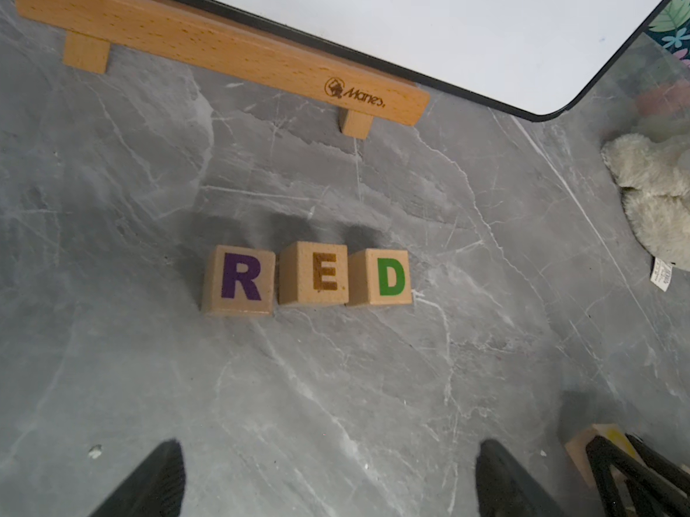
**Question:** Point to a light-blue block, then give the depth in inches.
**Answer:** No light-blue block in view, so I can't say.

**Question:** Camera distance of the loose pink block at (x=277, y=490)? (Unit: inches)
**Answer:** This photo doesn't show any loose pink block.

**Question:** For this image, determine the depth of the spot at (x=683, y=407). (Unit: inches)
**Answer:** 15.4 inches

**Question:** What's the depth of the whiteboard stand at (x=219, y=37) in this frame? (Unit: inches)
**Answer:** 6.6 inches

**Question:** How far is the spot at (x=183, y=227) from where the picture was taken? (Unit: inches)
**Answer:** 8.0 inches

